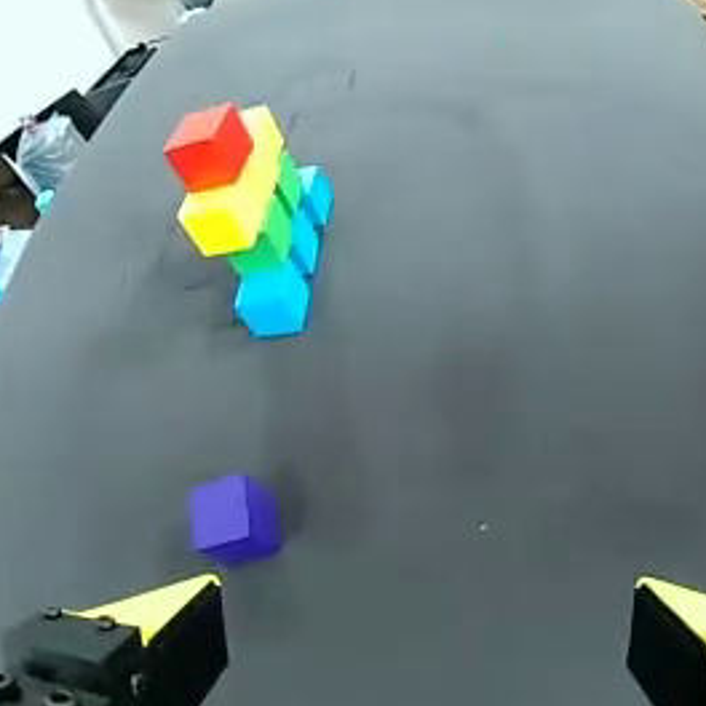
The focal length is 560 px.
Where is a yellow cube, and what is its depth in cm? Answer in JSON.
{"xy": [223, 220], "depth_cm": 25.2}
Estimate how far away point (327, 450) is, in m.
0.271
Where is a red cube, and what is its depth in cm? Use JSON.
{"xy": [212, 143], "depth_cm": 23.0}
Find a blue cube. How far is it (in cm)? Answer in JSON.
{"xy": [271, 303], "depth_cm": 29.3}
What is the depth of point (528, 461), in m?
0.247
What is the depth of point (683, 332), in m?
0.262
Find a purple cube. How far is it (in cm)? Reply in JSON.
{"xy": [233, 514], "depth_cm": 23.0}
